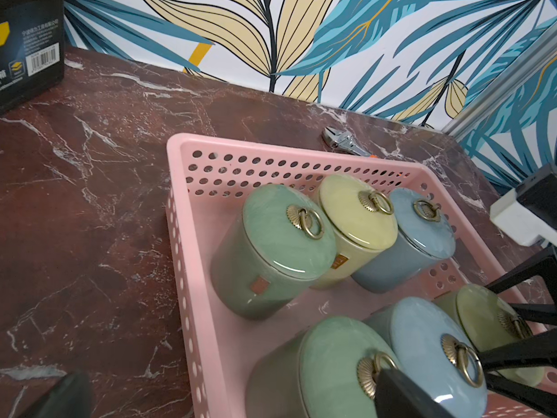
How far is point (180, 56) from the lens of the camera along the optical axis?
1.473 feet

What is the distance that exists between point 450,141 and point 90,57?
766mm

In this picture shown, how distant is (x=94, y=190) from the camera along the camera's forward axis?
0.26 metres

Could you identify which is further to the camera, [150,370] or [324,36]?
[324,36]

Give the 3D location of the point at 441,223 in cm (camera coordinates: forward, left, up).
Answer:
(32.6, -15.6, -1.4)

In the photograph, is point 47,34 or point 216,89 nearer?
point 47,34

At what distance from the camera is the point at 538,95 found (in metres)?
0.73

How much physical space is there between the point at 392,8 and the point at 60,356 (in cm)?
62.8

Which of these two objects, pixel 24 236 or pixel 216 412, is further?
pixel 24 236

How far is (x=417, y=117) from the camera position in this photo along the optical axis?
77.8 centimetres

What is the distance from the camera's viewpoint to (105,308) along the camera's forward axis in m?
0.21

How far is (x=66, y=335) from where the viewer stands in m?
0.19

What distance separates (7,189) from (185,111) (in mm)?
222

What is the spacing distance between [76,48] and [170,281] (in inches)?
12.61

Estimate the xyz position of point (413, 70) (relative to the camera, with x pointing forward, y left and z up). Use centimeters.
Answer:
(66.0, -26.3, 26.1)

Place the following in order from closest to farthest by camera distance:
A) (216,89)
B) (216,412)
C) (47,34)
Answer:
1. (216,412)
2. (47,34)
3. (216,89)

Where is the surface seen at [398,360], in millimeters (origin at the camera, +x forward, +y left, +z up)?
(216, -77, -95)

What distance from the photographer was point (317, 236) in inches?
8.95

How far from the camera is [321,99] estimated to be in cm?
62.4

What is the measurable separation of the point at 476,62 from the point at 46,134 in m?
0.80

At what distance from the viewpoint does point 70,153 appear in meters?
0.27

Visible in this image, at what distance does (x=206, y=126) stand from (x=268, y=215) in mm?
218

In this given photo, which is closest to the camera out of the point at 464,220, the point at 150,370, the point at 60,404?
the point at 60,404
